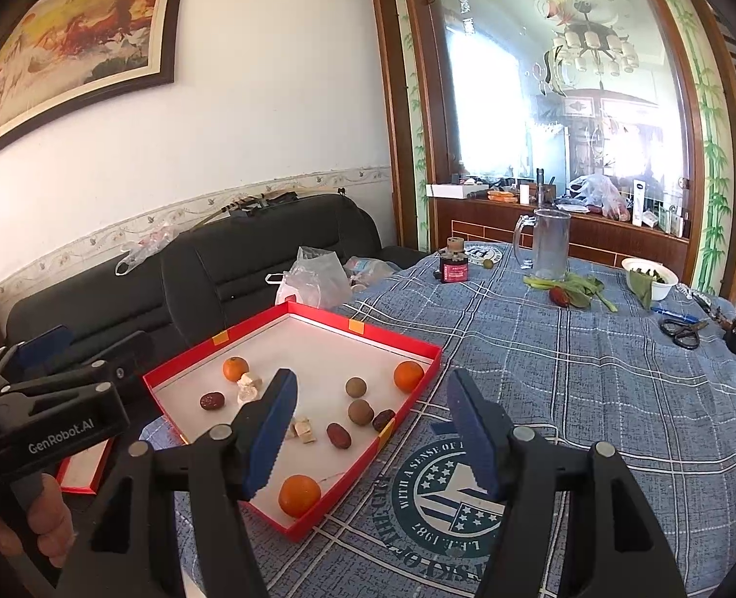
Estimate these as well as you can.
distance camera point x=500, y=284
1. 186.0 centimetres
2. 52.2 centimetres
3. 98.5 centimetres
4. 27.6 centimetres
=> 2
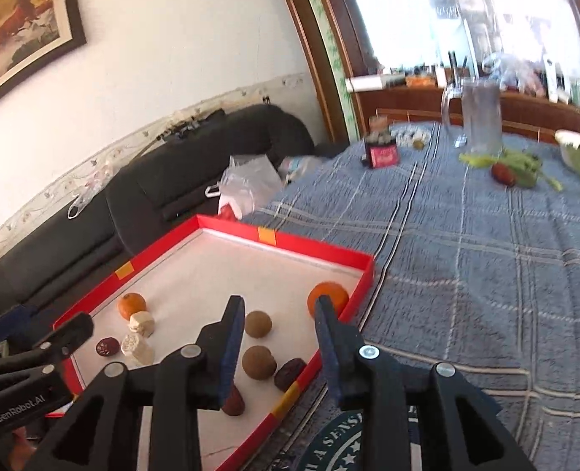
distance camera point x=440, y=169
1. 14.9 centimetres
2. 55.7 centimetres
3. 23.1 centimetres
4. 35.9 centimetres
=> 4
